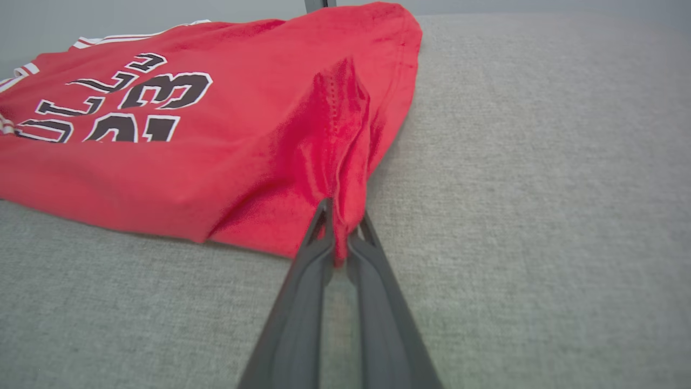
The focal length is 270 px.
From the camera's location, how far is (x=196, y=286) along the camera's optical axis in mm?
112

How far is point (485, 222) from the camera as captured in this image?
11.9 centimetres

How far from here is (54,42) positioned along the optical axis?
2.077ft

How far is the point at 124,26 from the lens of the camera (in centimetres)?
58.5

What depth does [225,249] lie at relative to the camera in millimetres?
121

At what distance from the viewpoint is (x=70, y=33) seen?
0.61 meters

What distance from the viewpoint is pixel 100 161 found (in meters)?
0.14

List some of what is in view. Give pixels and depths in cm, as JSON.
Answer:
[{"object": "fabric", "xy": [162, 162], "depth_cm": 13.5}]

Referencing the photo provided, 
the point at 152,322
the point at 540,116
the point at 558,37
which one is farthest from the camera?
the point at 558,37

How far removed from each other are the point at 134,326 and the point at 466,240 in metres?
0.14

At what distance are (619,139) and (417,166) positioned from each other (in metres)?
0.12

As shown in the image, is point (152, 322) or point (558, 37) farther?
point (558, 37)

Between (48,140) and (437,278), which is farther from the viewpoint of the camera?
(48,140)

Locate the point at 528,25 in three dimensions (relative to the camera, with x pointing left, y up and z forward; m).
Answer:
(-0.171, 0.152, 0.234)

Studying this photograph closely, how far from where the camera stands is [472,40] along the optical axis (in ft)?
0.71

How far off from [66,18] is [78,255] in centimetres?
82.2

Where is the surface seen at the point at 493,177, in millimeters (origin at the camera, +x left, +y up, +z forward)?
(-76, 7, 132)

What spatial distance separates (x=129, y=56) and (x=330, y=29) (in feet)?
0.61
